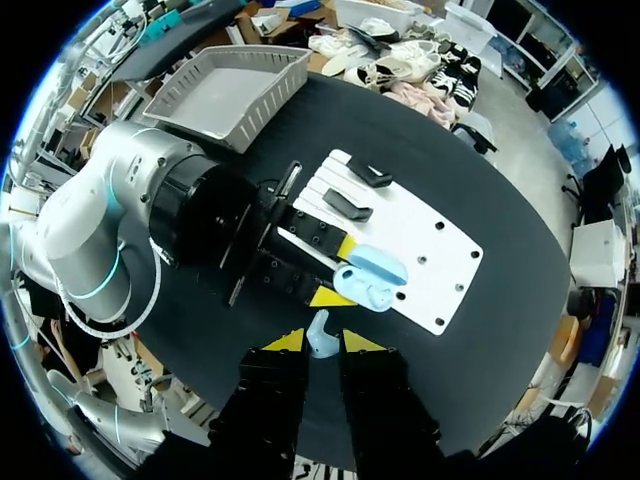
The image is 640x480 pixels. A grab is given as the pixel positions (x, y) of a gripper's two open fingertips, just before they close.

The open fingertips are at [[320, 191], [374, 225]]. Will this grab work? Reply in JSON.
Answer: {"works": true}

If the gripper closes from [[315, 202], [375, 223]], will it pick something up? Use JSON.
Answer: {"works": true}

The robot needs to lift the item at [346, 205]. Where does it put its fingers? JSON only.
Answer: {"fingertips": [[338, 222], [353, 198]]}

